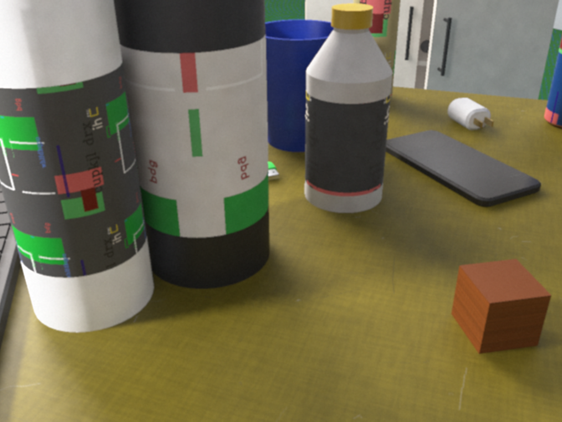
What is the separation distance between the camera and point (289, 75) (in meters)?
0.535

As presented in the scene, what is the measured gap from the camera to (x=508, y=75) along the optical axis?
1673 millimetres

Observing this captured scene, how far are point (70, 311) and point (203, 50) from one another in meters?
0.169

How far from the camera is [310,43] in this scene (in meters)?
0.518

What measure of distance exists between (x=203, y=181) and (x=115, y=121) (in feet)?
0.210

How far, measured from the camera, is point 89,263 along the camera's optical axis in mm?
328

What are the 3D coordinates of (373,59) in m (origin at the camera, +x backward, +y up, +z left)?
(-0.426, 0.110, -0.067)

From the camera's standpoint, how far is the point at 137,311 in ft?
1.193

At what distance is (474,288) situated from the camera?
1.077 ft

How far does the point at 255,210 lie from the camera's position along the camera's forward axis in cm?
37.8

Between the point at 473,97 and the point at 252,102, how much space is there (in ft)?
1.521

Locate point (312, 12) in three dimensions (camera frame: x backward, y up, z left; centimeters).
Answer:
(-179.9, 61.0, -9.6)

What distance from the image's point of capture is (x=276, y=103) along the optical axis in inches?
21.96

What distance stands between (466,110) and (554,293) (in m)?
0.291

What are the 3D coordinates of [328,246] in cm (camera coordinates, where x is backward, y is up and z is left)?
(-42.9, -2.6, -3.5)

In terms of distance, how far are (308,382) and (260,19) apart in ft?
0.664

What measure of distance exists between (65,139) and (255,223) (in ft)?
0.446

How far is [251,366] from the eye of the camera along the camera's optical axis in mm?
323
